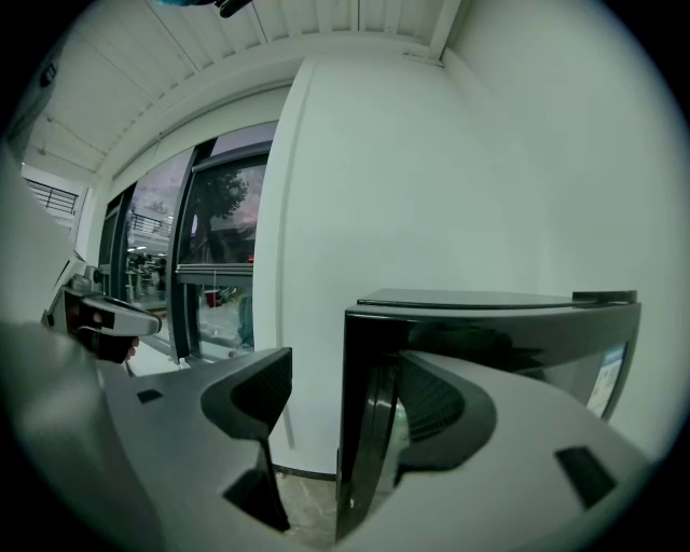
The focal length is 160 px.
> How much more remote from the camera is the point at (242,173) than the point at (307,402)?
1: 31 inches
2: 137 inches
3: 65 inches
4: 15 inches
4
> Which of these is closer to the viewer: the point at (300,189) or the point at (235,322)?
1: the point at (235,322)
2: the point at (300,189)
2
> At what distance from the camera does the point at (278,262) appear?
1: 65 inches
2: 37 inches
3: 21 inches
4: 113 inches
3
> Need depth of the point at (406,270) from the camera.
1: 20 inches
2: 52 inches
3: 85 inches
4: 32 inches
1
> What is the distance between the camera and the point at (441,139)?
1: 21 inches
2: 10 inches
1
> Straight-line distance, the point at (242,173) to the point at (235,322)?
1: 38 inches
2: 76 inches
1
